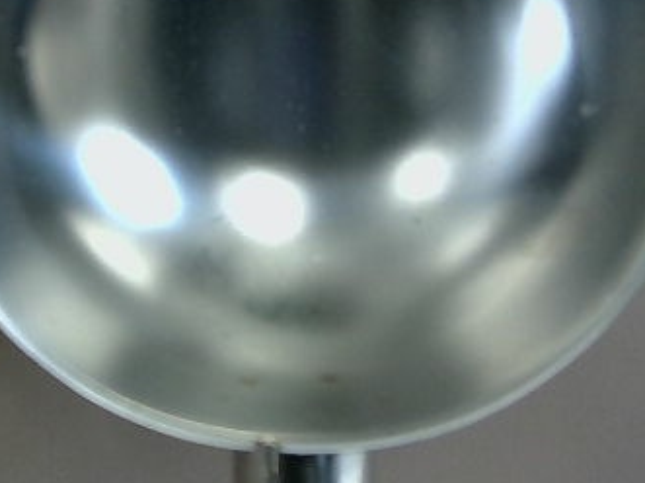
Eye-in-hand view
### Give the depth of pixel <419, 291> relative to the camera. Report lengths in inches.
Looking through the camera, pixel <419, 291> is about 4.9 inches away.

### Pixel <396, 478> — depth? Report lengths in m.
Relative to the camera, pixel <396, 478> sits at a depth of 0.195 meters.

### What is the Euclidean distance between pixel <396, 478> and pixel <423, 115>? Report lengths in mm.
The direct distance between pixel <396, 478> and pixel <423, 115> works out to 96 millimeters.

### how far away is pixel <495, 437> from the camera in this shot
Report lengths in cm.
The estimated depth of pixel <495, 437> from the camera is 19.7 centimeters.

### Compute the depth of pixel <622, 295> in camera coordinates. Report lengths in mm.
The estimated depth of pixel <622, 295> from the camera is 127 millimeters.

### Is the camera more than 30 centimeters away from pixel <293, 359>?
no

